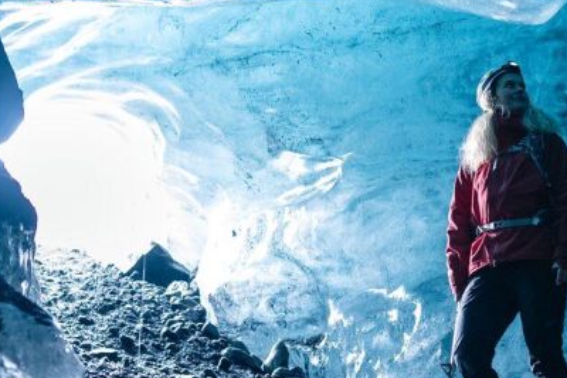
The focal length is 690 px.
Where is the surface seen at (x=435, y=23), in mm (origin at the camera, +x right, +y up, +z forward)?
(1262, 1369, 5465)

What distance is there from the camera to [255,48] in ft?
19.4

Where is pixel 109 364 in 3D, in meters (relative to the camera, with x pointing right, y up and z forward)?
(-1.00, -1.02, 4.28)

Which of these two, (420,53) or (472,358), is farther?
(420,53)

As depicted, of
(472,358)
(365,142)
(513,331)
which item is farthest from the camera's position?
(365,142)

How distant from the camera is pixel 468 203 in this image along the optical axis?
3954 millimetres

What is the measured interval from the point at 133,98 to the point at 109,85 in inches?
11.2

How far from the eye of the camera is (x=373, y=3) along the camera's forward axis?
5477 millimetres

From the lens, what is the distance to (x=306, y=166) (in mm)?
6308

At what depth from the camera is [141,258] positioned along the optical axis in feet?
24.4

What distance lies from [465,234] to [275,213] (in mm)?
2882

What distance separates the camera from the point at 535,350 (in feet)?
10.6

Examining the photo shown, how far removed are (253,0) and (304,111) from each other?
1.19 m

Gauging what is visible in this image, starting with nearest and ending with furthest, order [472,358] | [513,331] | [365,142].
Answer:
[472,358] < [513,331] < [365,142]

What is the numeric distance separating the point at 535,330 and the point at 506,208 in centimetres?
65

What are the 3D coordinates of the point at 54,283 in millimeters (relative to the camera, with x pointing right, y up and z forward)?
(-2059, -851, 6673)

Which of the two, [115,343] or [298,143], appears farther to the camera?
[298,143]

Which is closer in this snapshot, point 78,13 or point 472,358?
point 472,358

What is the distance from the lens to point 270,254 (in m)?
6.50

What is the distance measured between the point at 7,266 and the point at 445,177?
11.3ft

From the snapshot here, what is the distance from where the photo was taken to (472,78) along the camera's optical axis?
18.0ft

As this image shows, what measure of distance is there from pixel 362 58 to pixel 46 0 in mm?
2482

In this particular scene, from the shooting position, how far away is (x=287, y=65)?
5971mm
